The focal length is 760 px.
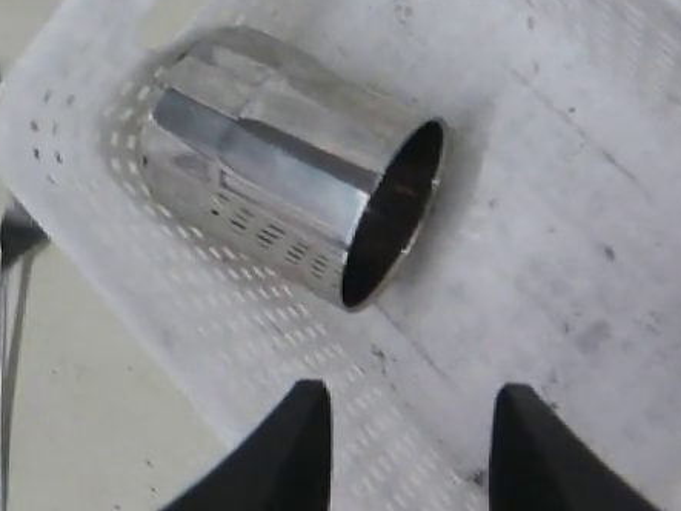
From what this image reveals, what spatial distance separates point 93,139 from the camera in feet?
0.748

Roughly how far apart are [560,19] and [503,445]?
0.184m

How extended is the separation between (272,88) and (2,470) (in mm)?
218

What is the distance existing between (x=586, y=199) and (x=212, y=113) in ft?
0.399

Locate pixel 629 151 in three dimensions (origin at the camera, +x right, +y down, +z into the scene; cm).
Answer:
(9.3, -3.3, 23.9)

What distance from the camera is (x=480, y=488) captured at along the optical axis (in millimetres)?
255

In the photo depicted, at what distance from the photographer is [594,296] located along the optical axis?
9.57 inches

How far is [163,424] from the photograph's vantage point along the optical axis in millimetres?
305

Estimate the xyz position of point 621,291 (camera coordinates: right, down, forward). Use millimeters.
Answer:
(91, 12, 240)

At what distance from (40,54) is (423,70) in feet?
0.404

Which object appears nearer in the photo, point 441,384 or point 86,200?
point 86,200

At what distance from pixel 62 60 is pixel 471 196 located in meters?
0.133

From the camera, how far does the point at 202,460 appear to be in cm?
29.9

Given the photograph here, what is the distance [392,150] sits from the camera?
0.681 ft

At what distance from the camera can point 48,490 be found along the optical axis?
12.86 inches

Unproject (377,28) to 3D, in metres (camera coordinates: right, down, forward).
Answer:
(0.013, -0.081, 0.271)

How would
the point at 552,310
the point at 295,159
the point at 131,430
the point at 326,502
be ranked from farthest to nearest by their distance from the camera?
1. the point at 131,430
2. the point at 552,310
3. the point at 295,159
4. the point at 326,502

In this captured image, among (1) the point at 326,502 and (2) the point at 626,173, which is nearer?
(1) the point at 326,502

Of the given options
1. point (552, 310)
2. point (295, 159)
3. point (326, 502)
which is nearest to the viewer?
point (326, 502)

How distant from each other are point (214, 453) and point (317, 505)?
0.662 ft

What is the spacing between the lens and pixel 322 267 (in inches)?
8.76

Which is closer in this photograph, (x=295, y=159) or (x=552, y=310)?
(x=295, y=159)

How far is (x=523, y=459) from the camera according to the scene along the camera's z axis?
0.093 meters
